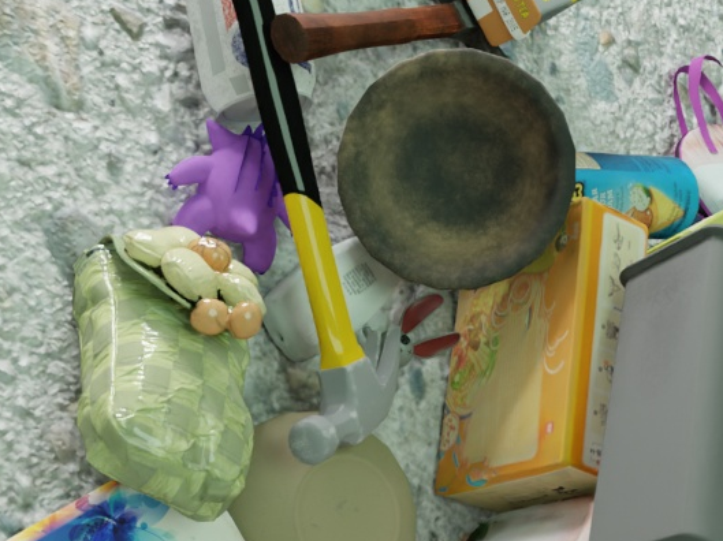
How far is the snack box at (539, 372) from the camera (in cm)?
90.0
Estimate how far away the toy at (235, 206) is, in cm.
83.6
